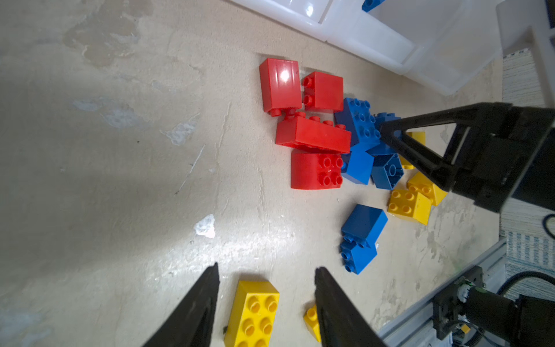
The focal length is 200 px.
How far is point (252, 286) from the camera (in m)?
0.17
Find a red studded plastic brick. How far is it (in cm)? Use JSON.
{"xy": [315, 168], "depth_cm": 18.1}
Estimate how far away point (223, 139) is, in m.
0.16
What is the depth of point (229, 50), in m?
0.16
